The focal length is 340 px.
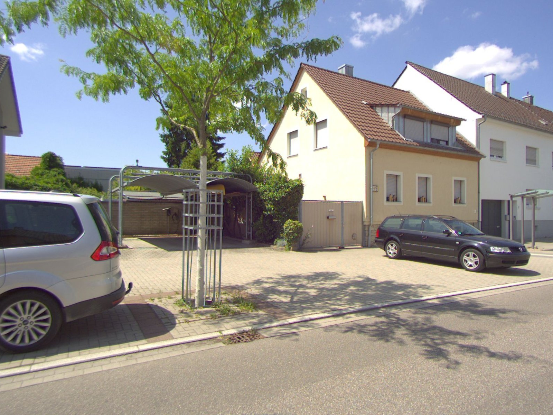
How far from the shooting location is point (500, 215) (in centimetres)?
2267

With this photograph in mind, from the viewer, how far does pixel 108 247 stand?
4.25 meters

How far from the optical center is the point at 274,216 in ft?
49.1

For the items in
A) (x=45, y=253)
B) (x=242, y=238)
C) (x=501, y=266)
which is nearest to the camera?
(x=45, y=253)

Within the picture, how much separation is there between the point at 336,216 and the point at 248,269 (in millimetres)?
7441

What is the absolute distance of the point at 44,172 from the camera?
115 feet

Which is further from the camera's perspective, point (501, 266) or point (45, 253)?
point (501, 266)

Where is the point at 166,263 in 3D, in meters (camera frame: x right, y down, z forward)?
(-3.08, 1.50, 9.47)

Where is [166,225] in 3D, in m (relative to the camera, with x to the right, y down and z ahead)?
(-6.26, 0.99, 19.16)

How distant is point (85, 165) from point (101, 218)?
147 ft

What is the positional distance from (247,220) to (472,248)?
9859mm

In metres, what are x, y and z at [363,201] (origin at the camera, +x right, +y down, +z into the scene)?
(4.04, -0.26, 15.97)

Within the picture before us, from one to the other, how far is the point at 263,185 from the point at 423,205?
30.0 feet

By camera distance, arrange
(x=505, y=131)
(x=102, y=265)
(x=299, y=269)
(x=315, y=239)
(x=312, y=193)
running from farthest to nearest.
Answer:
1. (x=505, y=131)
2. (x=312, y=193)
3. (x=315, y=239)
4. (x=299, y=269)
5. (x=102, y=265)

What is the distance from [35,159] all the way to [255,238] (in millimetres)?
33978

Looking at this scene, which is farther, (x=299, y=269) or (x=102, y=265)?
(x=299, y=269)

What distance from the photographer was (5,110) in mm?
18354

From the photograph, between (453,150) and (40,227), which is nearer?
(40,227)

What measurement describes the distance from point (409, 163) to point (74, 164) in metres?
40.7

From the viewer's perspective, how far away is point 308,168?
19.4 metres

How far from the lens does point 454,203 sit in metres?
19.6

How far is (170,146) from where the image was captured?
4367cm

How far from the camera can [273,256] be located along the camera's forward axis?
11.1m
